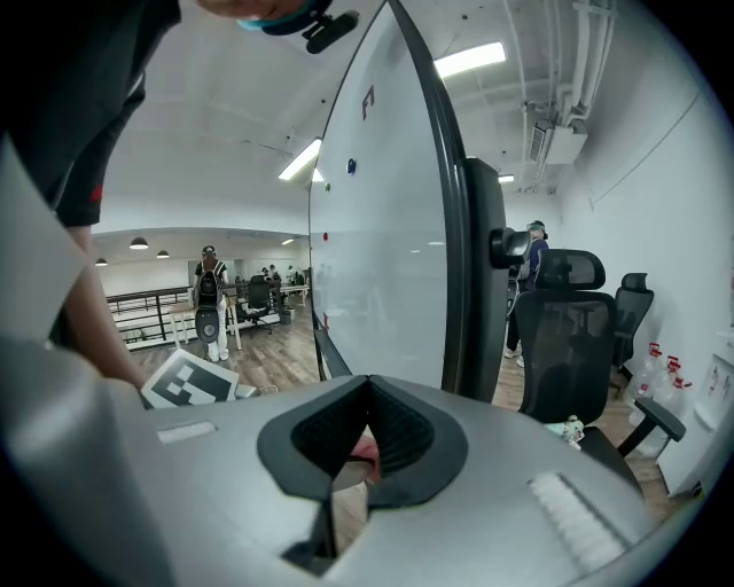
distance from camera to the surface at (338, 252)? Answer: Roughly 452 mm from the viewpoint.
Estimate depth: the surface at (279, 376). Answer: Its depth is about 1780 mm.
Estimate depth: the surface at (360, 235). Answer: The surface at (360, 235) sits about 302 mm away.
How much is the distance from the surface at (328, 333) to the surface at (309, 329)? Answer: Straight line: 2894 mm.
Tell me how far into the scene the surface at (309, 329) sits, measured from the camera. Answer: About 3305 mm from the camera.
